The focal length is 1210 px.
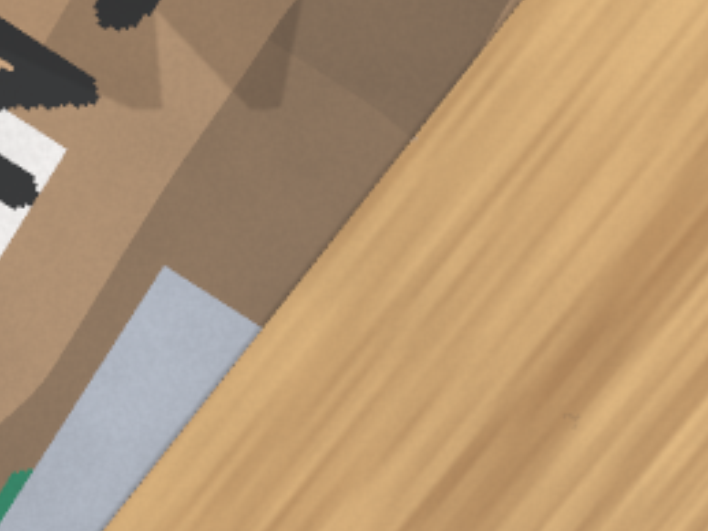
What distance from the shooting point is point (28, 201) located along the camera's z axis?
16.2cm

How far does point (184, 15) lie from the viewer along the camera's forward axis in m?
0.161

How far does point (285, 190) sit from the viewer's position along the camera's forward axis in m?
0.164

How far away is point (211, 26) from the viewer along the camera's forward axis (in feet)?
0.531

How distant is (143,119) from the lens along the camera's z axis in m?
0.162

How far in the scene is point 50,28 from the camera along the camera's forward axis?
16.1cm
